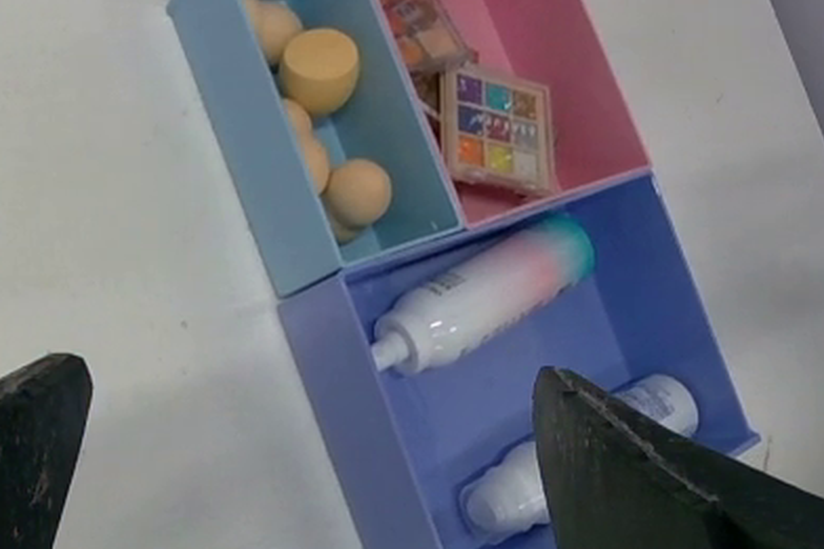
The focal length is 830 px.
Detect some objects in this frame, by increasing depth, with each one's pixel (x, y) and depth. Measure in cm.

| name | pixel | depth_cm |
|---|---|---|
| wooden ball | [318, 163] | 39.7 |
| wooden ball | [360, 190] | 39.8 |
| wooden ball | [320, 68] | 40.2 |
| white bottle | [440, 320] | 41.5 |
| wooden ball | [276, 26] | 41.6 |
| white bottle | [505, 501] | 42.1 |
| colorful square box | [497, 129] | 47.3 |

